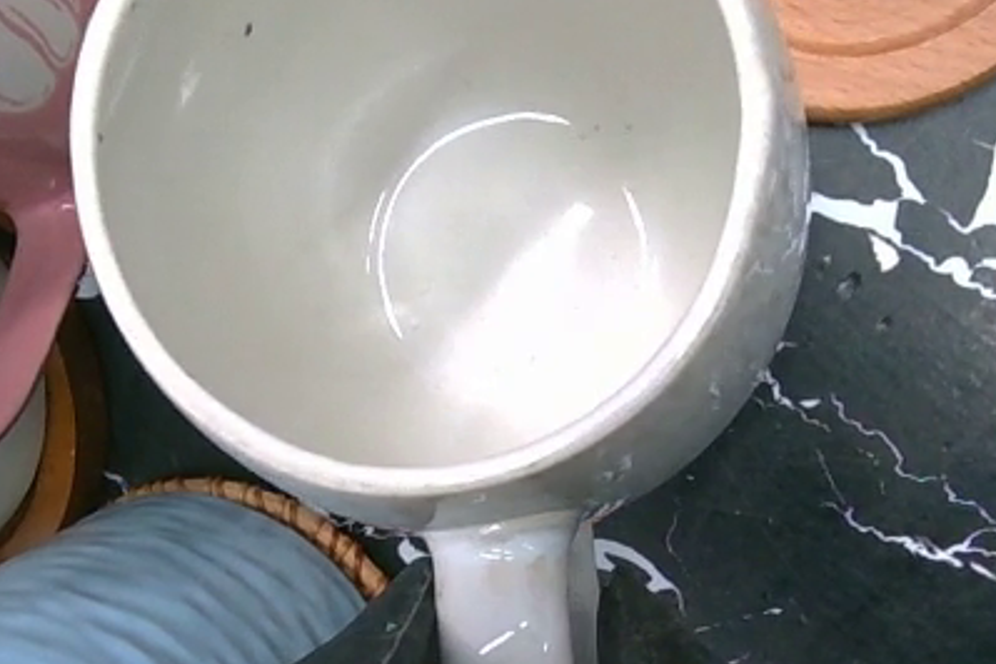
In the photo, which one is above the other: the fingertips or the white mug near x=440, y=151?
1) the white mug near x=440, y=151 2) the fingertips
1) the white mug near x=440, y=151
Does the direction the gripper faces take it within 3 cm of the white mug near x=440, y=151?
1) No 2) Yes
1) No
